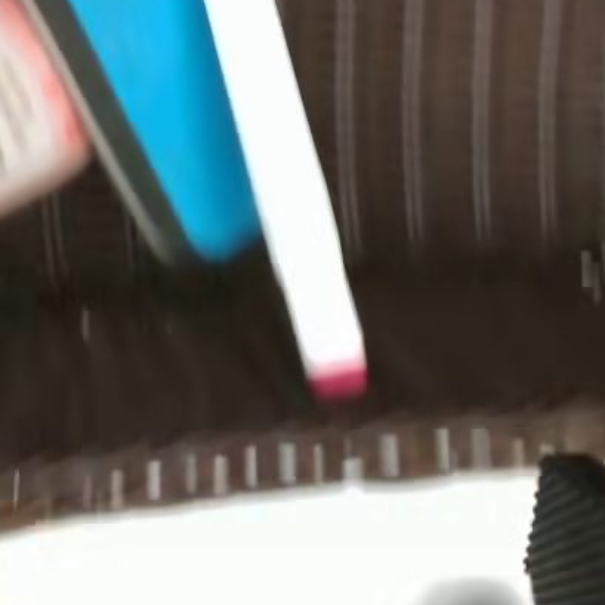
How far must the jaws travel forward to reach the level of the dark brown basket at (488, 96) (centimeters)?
about 16.6 centimeters
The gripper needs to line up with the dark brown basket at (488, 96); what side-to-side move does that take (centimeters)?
right: 7.4 centimeters
